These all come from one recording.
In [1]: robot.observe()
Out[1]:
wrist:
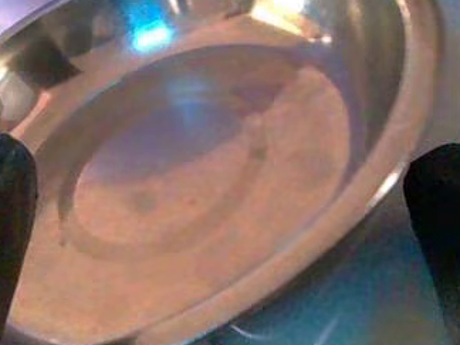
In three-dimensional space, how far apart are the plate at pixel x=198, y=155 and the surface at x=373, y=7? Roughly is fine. approximately 57 mm
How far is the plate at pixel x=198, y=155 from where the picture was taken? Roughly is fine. approximately 153 mm
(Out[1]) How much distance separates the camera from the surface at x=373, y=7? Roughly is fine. approximately 130 mm
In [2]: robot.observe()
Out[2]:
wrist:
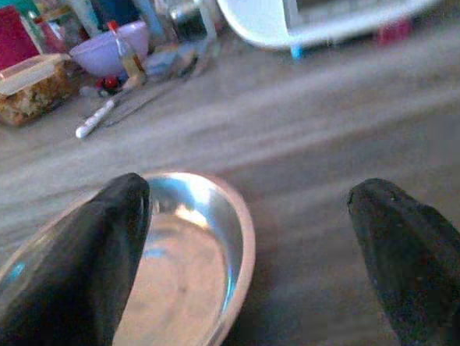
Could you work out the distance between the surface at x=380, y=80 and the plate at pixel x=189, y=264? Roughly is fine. approximately 212 mm
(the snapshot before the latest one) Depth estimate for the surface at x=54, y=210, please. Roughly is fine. approximately 159 mm
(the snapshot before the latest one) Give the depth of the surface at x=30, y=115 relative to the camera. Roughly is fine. approximately 181 mm
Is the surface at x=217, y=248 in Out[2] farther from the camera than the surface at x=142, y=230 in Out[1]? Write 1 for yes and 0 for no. 1
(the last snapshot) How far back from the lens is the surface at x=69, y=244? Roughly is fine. approximately 62 mm
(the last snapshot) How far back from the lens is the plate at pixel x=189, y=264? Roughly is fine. approximately 167 mm
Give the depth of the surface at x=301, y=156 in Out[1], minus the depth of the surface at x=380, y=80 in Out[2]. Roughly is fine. -120 mm
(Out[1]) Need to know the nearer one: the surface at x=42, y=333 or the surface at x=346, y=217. the surface at x=346, y=217
